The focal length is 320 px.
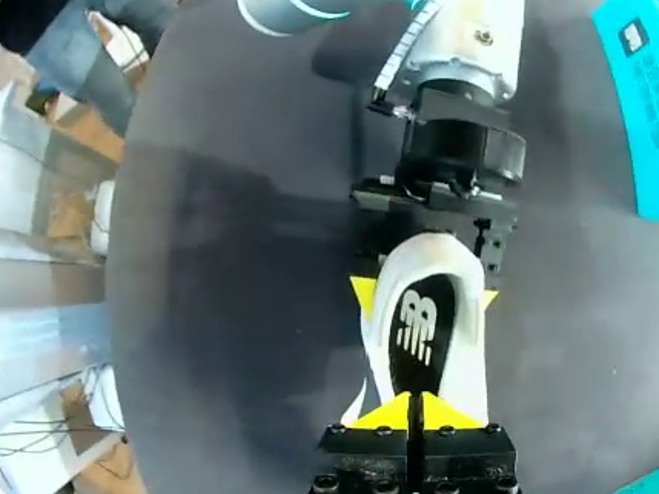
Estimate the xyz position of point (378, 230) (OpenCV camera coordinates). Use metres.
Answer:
(0.036, -0.012, 0.239)

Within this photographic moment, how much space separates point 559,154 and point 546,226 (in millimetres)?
92

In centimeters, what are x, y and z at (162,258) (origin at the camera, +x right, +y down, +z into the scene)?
(-18.0, 0.8, 31.1)

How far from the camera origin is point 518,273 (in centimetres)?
27.6

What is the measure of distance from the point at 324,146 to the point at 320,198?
5.3 centimetres

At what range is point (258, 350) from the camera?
291 mm

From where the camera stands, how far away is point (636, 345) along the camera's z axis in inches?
9.77

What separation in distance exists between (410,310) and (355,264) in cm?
5.6

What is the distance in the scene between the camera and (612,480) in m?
0.23

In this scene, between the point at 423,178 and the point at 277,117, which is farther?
the point at 277,117

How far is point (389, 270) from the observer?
0.683 ft

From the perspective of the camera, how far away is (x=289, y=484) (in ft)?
0.90

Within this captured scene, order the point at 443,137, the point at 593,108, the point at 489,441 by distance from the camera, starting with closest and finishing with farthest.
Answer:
1. the point at 489,441
2. the point at 443,137
3. the point at 593,108

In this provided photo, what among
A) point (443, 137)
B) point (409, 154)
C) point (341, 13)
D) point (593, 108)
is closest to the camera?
point (443, 137)

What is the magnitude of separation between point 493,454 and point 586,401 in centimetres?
33.1

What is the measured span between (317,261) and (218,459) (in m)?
0.24

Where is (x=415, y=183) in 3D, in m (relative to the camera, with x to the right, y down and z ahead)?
(0.062, -0.048, 0.230)

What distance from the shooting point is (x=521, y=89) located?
295mm

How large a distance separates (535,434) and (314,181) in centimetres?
35.6

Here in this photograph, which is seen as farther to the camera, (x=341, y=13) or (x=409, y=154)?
(x=341, y=13)

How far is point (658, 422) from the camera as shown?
0.23 metres

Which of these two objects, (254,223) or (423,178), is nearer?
(423,178)

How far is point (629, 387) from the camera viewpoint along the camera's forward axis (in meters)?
0.24
